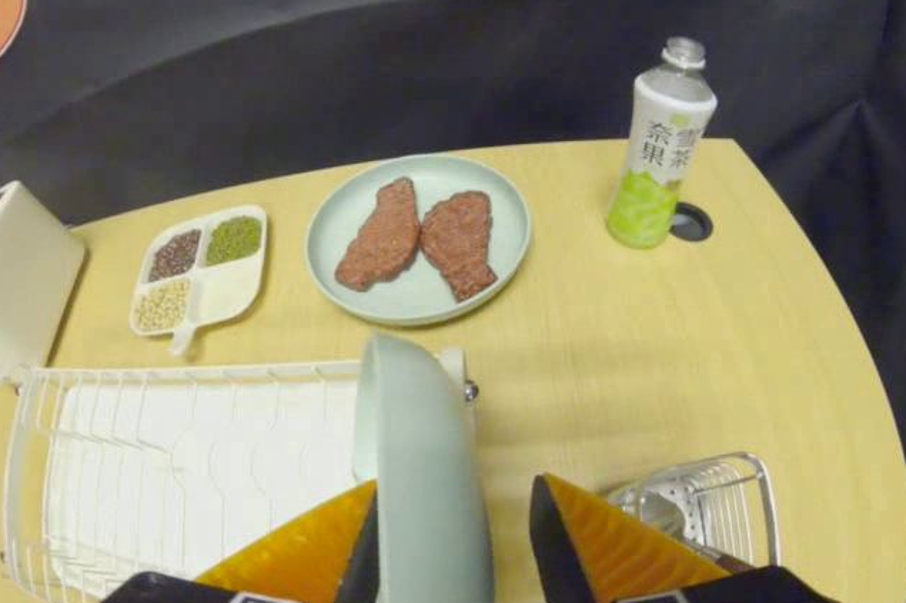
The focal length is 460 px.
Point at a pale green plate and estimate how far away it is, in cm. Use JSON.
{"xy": [407, 302], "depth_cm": 38.2}
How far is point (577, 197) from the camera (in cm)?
43.9
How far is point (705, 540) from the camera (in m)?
0.242
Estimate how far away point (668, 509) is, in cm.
24.7
